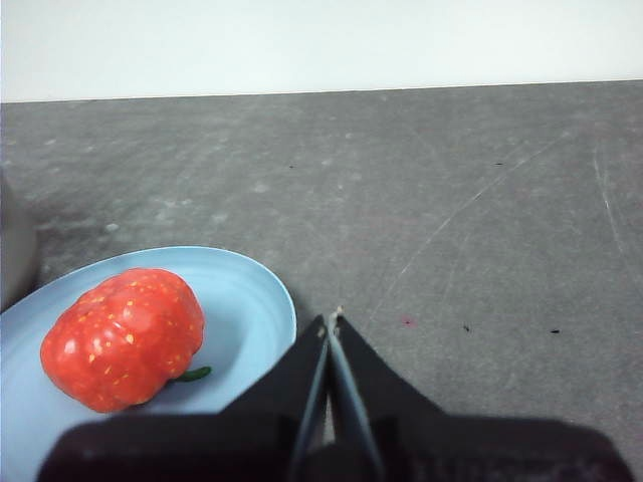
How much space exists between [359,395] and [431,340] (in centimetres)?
20.9

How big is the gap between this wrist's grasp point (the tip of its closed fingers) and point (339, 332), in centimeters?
1.7

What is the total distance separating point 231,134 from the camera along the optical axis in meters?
0.613

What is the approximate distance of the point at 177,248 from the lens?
345 mm

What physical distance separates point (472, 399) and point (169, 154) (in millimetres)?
467

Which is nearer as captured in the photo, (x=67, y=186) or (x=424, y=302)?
(x=424, y=302)

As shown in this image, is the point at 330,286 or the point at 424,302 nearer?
the point at 424,302

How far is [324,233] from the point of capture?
39.2 centimetres

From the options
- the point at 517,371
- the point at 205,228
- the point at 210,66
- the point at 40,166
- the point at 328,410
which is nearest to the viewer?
the point at 328,410

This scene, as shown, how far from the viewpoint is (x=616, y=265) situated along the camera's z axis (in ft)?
1.069

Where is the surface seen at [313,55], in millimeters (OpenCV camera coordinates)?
(-25, -293, 722)

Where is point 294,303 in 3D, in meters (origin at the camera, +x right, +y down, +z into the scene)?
(-0.025, 0.046, 0.322)

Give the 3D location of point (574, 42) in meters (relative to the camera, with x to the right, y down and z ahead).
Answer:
(0.353, -0.285, 0.657)

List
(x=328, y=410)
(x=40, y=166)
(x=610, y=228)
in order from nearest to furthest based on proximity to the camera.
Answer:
(x=328, y=410) < (x=610, y=228) < (x=40, y=166)

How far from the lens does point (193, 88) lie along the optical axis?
0.782 metres

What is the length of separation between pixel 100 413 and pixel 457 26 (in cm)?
66.4

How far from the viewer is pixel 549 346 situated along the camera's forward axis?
0.889 feet

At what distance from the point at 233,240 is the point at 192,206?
8.4 centimetres

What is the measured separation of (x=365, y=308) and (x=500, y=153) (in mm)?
284

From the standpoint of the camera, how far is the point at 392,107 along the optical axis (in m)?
0.652

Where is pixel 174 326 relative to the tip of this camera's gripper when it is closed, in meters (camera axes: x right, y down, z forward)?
(-0.082, 0.020, 0.105)

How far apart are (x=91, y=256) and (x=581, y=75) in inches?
27.56

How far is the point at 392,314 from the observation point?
30.4cm

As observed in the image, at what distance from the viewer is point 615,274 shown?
31.9 centimetres

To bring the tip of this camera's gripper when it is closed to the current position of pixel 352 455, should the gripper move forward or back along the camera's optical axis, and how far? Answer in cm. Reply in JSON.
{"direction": "back", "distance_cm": 4.7}

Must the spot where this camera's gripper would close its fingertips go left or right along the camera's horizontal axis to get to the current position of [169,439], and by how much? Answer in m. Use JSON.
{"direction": "left", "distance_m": 0.019}

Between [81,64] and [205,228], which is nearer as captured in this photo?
[205,228]
